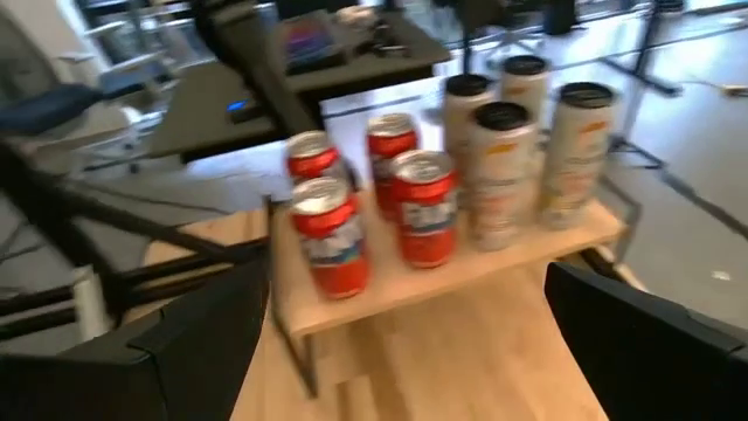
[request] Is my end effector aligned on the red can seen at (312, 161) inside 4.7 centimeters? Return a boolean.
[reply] False
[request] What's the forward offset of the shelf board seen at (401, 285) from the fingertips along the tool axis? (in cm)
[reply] 25.9 centimeters.
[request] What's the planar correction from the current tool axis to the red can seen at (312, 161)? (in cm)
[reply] 8.3 centimeters left, then 3.6 centimeters down.
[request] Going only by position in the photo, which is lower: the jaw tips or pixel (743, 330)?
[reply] Pixel (743, 330).
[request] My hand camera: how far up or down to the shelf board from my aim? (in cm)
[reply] 16.3 centimeters down.
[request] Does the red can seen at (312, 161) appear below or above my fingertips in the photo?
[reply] Above.
